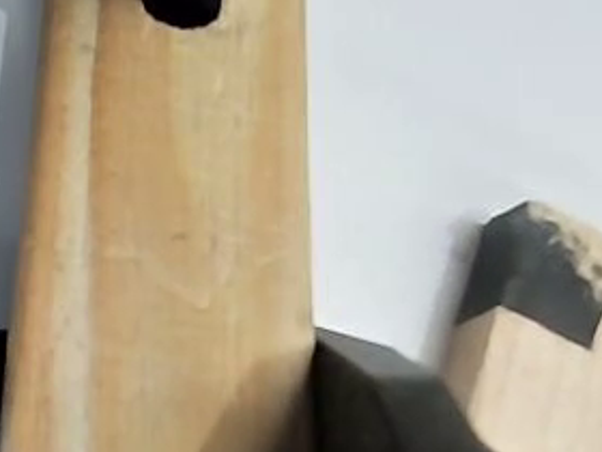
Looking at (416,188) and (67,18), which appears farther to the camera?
(416,188)

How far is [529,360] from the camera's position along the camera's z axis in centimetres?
11.7

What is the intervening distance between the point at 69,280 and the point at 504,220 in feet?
0.272

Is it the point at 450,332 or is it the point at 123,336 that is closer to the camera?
the point at 123,336

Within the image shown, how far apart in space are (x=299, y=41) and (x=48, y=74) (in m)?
0.040

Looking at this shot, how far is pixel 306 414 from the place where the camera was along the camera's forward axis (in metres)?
0.086

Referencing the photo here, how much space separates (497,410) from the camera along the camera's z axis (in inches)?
4.39

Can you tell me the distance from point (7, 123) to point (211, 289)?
0.051m

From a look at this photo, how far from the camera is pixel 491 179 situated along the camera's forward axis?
137 millimetres

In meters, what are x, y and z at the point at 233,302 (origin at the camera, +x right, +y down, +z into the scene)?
(-0.009, 0.010, 0.090)

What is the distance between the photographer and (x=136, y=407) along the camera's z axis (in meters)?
0.079

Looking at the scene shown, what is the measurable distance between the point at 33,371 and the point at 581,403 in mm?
90

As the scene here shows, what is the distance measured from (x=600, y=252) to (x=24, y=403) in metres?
0.103

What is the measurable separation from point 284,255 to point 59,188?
3.3 cm

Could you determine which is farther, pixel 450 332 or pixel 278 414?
pixel 450 332

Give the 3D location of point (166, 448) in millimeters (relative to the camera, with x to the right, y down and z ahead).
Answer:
(-17, 28, 78)

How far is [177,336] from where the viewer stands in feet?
0.278

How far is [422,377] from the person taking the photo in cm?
7.7

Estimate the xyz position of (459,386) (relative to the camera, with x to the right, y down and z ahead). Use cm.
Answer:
(2.6, 2.7, 11.4)

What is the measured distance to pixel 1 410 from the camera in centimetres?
7.7

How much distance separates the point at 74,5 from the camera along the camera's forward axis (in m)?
0.101
